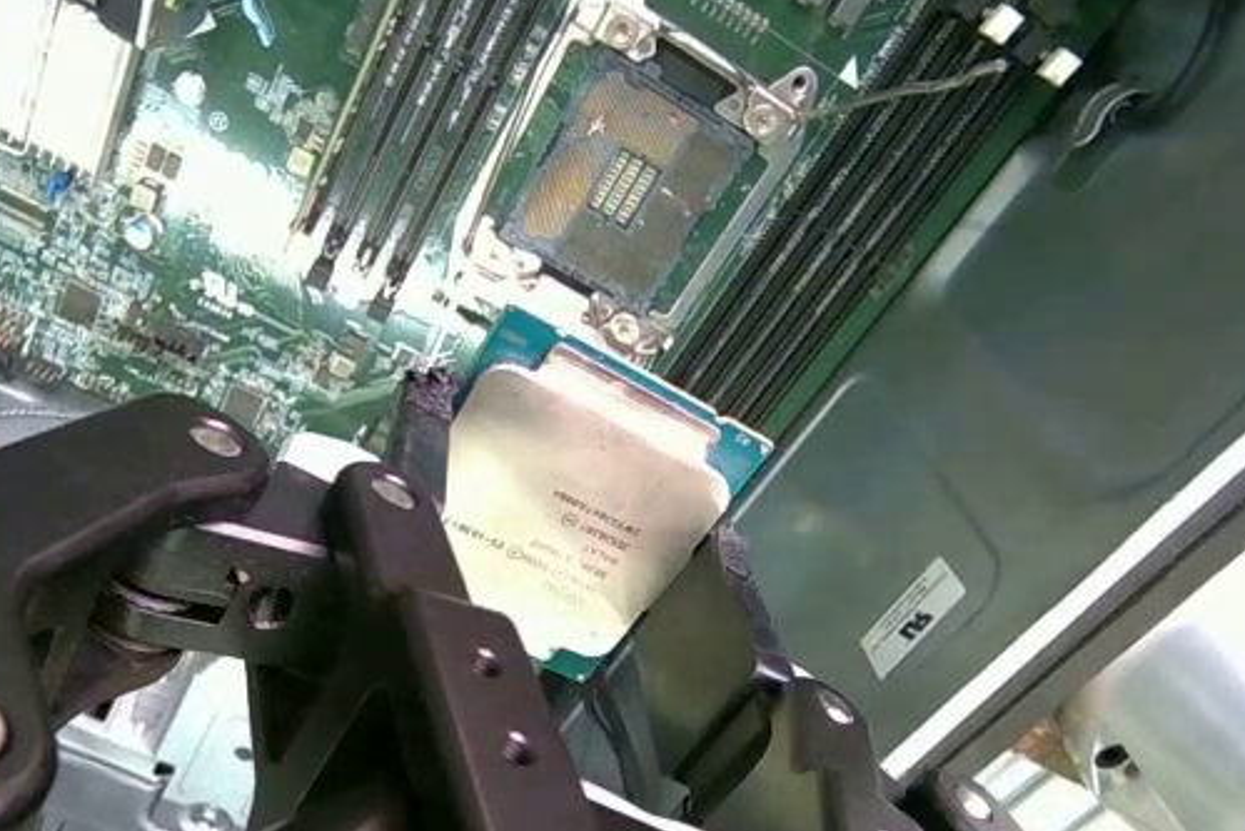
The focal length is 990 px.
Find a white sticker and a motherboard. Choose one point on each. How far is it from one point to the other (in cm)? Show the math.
White sticker: at (939, 590), depth ≈ 23.4 cm
Motherboard: at (263, 195), depth ≈ 29.1 cm
Offset in the image plane ≈ 20.9 cm
Depth offset = 29.1 - 23.4 = 5.7 cm
Total distance = sqrt(offset in the image plane^2 + depth offset^2) = sqrt(20.9^2 + 5.7^2) = 21.7 cm
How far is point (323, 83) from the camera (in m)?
0.273
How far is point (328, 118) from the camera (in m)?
0.278
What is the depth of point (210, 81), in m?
0.273
